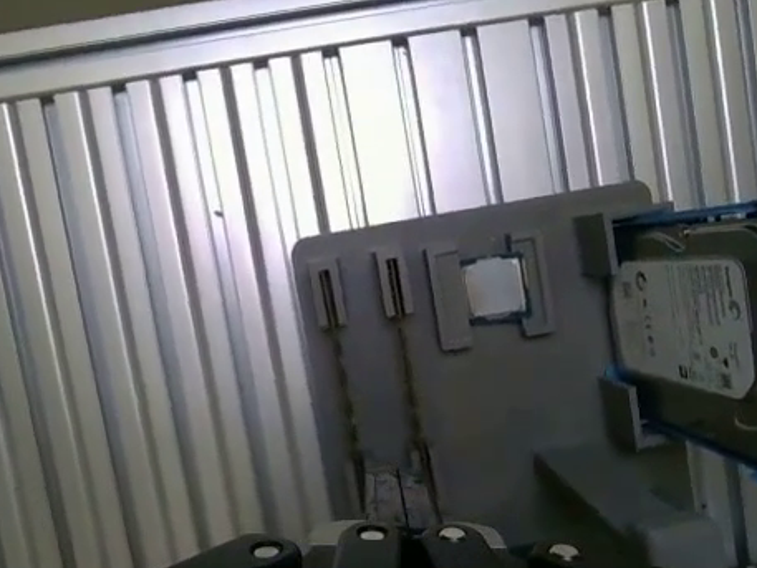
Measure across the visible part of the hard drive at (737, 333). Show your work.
Actual size ≈ 10.5 cm
Opposite edges: (733, 209), (742, 459)
Size in pixels = sqrt((742 - 733)^2 + (459 - 209)^2) = 250 px
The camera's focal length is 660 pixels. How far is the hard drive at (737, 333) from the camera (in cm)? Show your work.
Distance from the camera = focal length * actual size / size in pixels = 660 * 10.5 / 250 = 27.7 cm
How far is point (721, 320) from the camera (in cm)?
27.0
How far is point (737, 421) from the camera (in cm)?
27.3
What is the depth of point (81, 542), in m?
0.376
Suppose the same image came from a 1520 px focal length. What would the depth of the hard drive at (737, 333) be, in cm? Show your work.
Distance from the camera = focal length * actual size / size in pixels = 1520 * 10.5 / 250 = 63.8 cm
